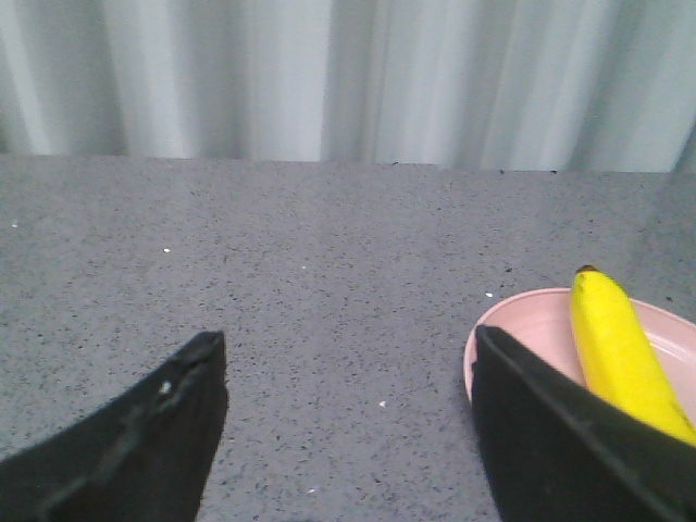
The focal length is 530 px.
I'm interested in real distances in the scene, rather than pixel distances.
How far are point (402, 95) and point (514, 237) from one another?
0.21 metres

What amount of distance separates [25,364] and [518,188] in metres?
0.48

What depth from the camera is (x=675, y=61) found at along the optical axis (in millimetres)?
587

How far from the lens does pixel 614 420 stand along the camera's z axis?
7.6 centimetres

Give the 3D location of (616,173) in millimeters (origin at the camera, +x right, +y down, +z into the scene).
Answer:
(312, -76, 631)

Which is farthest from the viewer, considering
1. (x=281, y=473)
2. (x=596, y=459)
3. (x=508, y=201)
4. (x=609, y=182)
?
(x=609, y=182)

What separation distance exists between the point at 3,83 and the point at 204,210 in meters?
0.25

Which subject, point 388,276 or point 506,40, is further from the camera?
point 506,40

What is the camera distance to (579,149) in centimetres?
64.0

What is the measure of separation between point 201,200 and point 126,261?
0.11 m

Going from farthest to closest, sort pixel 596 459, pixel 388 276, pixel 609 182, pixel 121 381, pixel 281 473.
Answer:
pixel 609 182 → pixel 388 276 → pixel 121 381 → pixel 281 473 → pixel 596 459

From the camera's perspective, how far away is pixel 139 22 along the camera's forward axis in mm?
524

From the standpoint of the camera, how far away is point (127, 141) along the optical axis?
0.60m

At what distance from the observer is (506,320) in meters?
0.38

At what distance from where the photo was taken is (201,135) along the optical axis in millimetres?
593

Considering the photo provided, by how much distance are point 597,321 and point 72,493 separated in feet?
1.09

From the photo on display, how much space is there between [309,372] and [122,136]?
1.293 feet

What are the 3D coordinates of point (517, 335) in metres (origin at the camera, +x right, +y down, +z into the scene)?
(0.120, 0.069, 0.383)

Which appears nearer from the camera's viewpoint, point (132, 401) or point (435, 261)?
point (132, 401)

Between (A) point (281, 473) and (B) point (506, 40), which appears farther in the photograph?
(B) point (506, 40)

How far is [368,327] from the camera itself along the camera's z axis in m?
0.39

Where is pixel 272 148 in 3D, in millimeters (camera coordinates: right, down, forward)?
(-87, -104, 613)

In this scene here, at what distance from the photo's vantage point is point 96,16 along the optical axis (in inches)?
20.93
